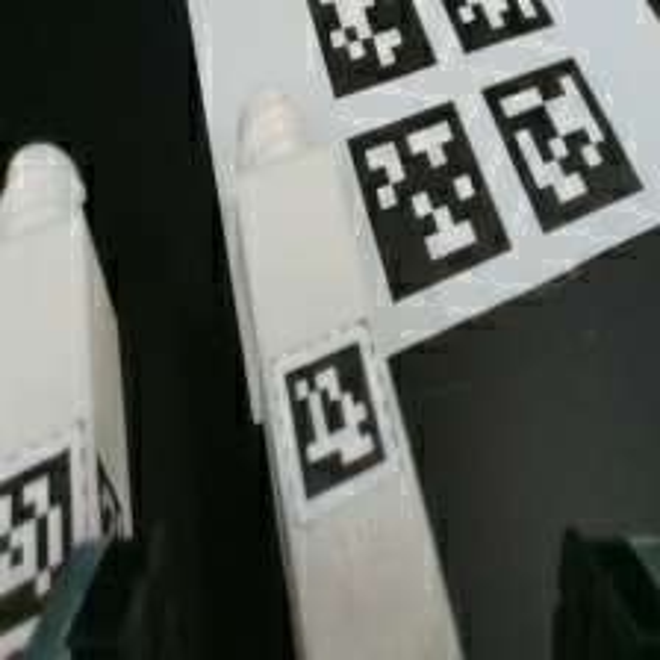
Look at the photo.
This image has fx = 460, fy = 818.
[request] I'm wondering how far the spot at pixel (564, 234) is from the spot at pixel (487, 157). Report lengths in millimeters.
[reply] 33 millimetres
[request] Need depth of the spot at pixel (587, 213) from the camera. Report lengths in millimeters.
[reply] 179 millimetres
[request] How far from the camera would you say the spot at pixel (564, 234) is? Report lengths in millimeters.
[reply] 174 millimetres
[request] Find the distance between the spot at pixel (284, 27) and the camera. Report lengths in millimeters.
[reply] 207 millimetres
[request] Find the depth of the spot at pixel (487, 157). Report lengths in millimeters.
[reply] 186 millimetres
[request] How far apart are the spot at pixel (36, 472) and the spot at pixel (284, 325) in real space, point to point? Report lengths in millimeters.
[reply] 58 millimetres
